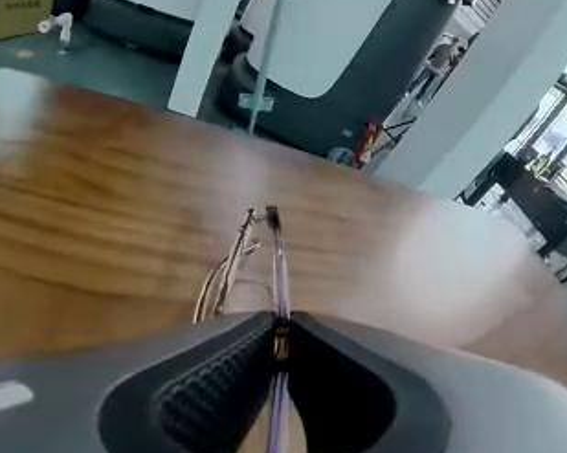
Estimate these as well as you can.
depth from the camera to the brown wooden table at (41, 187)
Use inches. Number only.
5.5
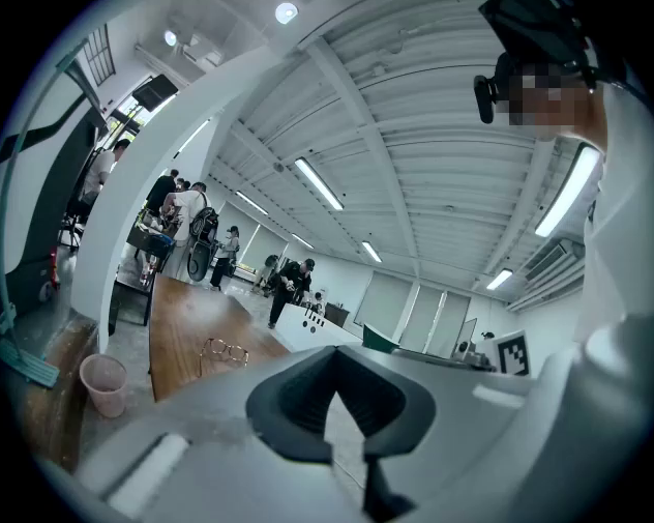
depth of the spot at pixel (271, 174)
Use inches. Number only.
124.4
